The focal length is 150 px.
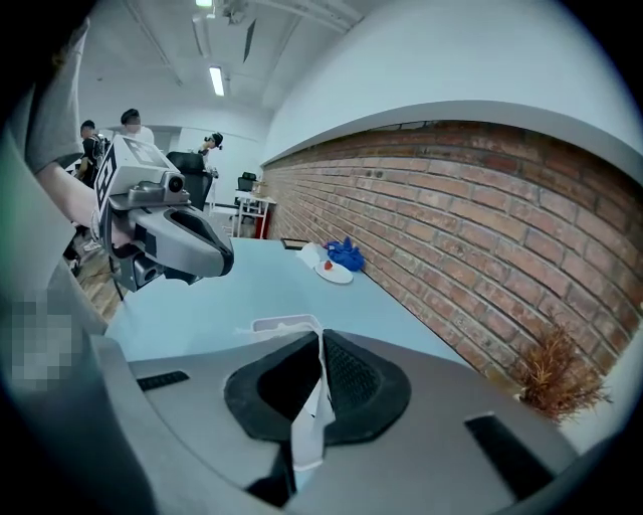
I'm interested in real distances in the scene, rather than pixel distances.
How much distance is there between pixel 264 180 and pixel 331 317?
12.906 ft

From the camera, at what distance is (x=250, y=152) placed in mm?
3238

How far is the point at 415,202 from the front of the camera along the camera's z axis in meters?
0.492

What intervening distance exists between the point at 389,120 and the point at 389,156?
0.158 meters

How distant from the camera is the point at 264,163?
300.7 centimetres

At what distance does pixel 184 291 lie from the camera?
11.47 inches

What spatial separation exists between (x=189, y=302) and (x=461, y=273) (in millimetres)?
722

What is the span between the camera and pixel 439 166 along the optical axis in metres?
0.404

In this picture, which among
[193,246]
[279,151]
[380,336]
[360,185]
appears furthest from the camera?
[279,151]

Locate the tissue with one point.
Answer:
[308,408]

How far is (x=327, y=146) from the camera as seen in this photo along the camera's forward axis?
102.9 cm

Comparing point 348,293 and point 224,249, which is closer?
point 224,249

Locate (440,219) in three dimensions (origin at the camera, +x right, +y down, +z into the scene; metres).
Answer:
(0.380, -0.119, 0.416)

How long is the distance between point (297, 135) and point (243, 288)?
152.1 centimetres

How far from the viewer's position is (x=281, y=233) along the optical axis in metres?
1.809

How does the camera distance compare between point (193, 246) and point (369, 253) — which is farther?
point (369, 253)

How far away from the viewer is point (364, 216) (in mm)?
709

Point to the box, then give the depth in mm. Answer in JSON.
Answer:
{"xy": [280, 324], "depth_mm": 257}

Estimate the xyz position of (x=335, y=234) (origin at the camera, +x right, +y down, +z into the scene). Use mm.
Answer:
(67, -129, 900)
